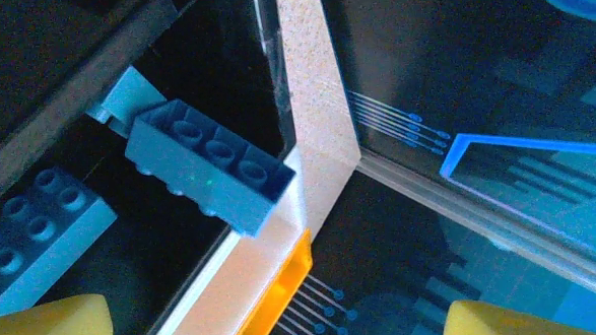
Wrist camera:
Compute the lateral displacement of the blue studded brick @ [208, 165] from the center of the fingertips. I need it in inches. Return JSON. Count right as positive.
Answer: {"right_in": -1.0}
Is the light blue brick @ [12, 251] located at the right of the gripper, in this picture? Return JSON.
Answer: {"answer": false}
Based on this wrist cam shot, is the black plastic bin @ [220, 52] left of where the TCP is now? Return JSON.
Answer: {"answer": true}
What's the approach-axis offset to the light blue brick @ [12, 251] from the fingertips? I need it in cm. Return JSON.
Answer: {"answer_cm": 5.1}
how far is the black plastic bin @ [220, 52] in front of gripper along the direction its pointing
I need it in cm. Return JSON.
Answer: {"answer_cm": 8.8}
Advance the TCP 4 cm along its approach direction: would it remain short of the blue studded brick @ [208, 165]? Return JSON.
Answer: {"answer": true}
